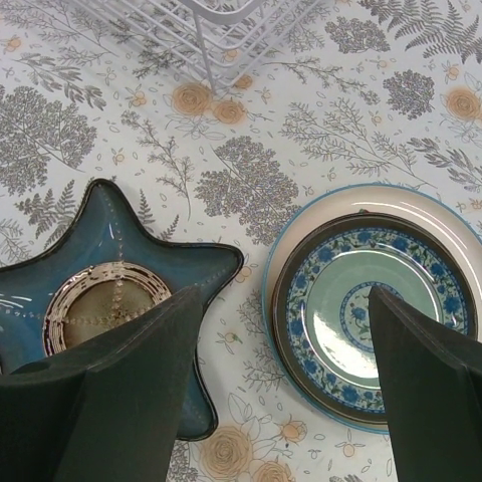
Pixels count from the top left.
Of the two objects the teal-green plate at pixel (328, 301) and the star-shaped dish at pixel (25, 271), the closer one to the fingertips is the teal-green plate.
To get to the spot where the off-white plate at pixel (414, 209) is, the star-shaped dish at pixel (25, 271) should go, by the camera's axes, 316mm to the right, 53mm up and 51mm forward.
